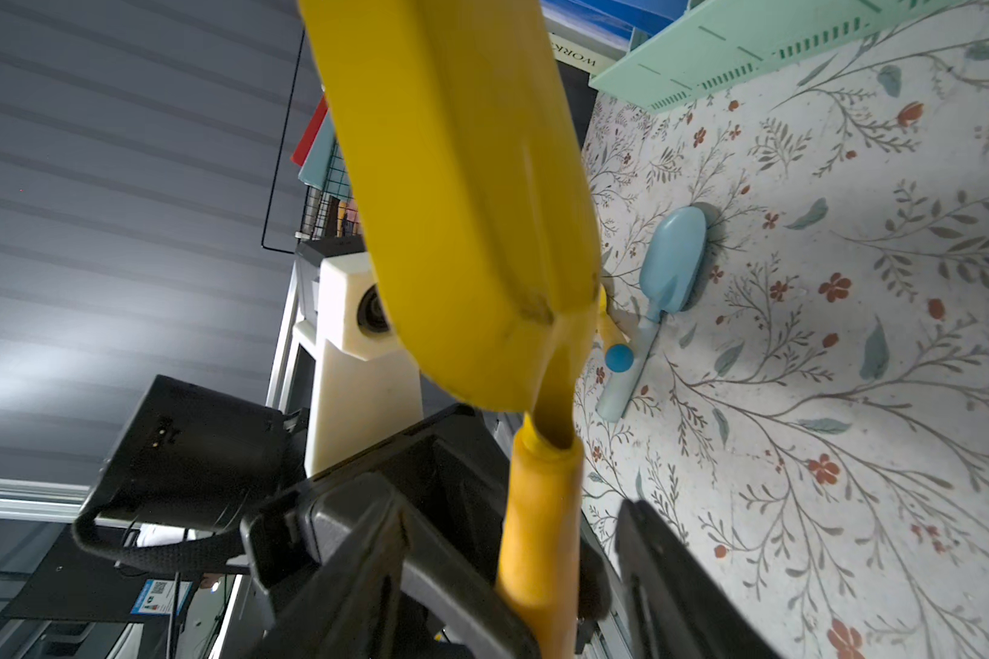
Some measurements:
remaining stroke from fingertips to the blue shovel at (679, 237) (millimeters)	284
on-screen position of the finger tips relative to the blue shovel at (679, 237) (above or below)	below
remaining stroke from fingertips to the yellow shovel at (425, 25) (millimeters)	21
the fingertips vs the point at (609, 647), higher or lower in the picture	higher
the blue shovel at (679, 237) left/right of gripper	right
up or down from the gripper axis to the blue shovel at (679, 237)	down
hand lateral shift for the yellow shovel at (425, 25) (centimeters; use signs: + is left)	1.6
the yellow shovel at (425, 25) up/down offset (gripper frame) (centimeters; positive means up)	9.5
